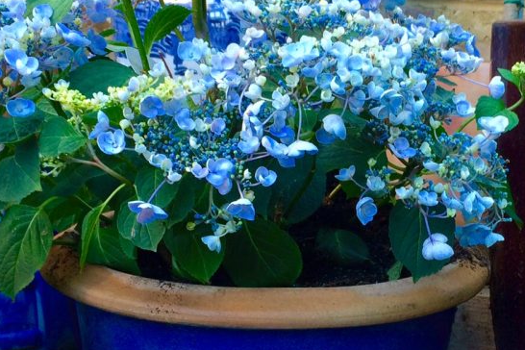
Query: How far from the camera would you say the green leaf located at (20, 247) is? Report lengths in centimetres. Roughly is fine.
Result: 108
Query: How far from the camera would you say the blue glazed ceramic pot located at (14, 322) is? Report lengths in centimetres. Roughly is fine.
Result: 175
Query: How far from the camera would you say the blue ceramic pot rim located at (265, 300) is? Report lengths in centimetres. Roughly is fine.
Result: 104
Query: How far from the camera would you say the point at (62, 189) is? Report lengths in centimetres. Roughly is fine.
Result: 111
